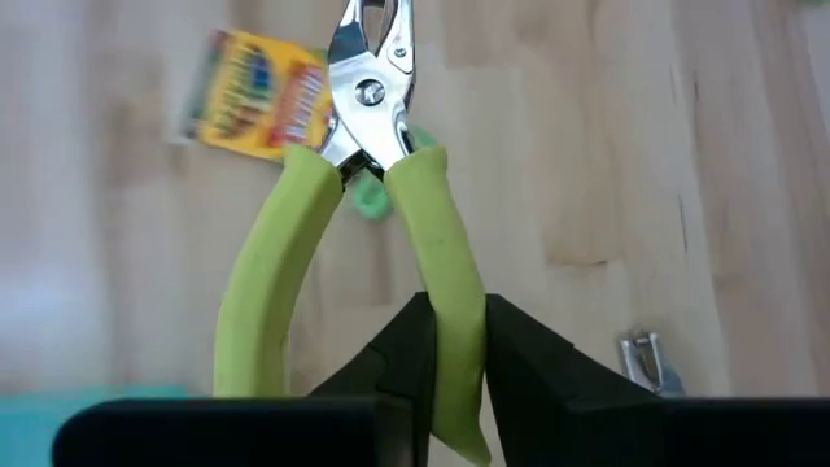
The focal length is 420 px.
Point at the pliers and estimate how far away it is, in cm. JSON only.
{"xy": [367, 143], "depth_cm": 10.6}
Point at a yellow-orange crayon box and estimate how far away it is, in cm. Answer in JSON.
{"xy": [261, 103], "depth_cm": 24.5}
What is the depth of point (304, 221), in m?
0.10
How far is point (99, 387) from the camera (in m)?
0.25
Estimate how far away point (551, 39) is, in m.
0.25
